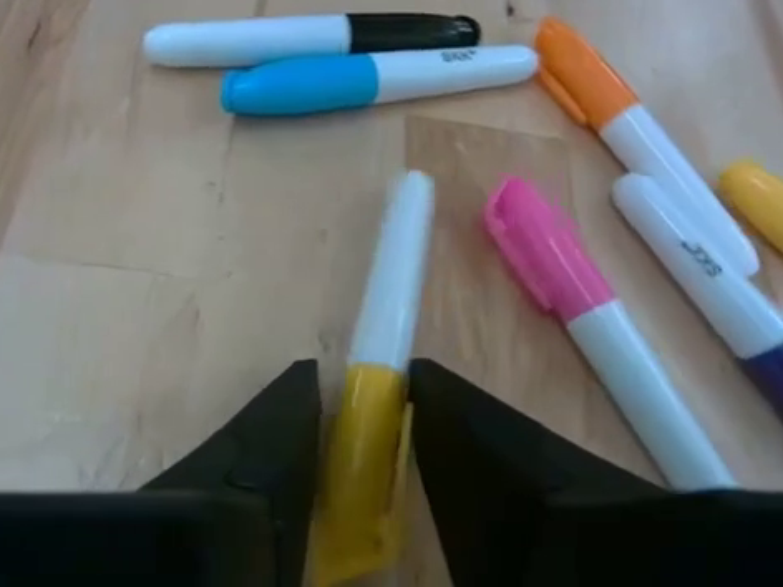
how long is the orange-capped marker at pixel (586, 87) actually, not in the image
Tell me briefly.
Looks like 7.4 cm.
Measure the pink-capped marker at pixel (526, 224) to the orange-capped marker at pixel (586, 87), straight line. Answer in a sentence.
It comes to 4.7 cm.
